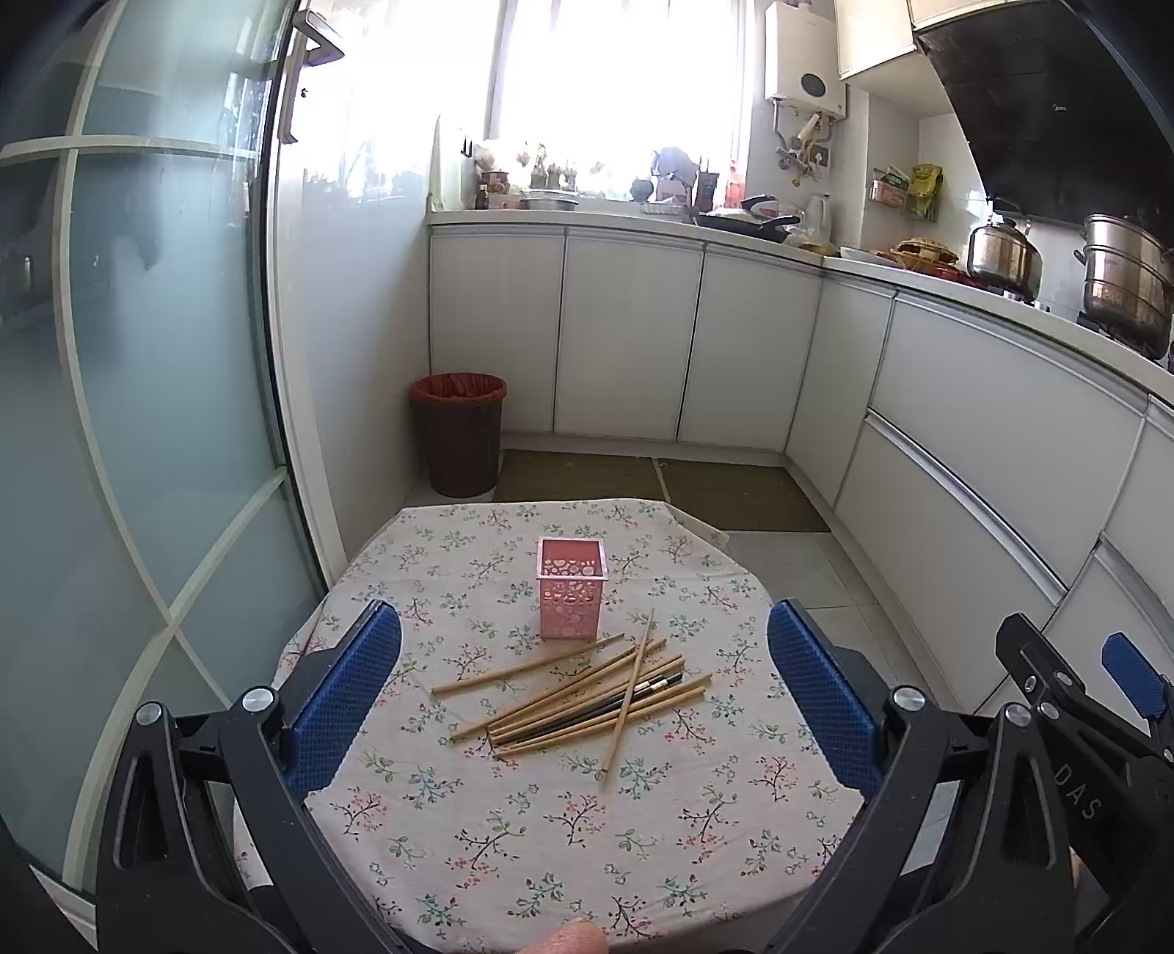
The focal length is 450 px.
What would a ruler say the light pink basket seen at (585, 581) is, lengthwise?

12.0 centimeters

Determine whether the light pink basket seen at (585, 581) is narrower than 3 centimeters.

No

What distance is the wooden chopstick seen at (523, 667) from the camera at?

47.8 centimeters

